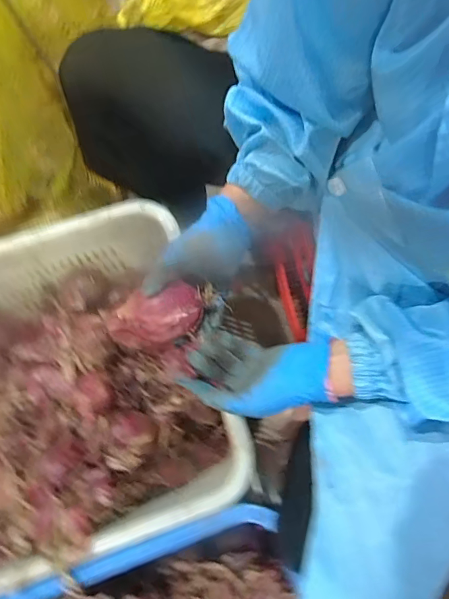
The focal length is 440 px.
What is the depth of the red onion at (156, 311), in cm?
48.5
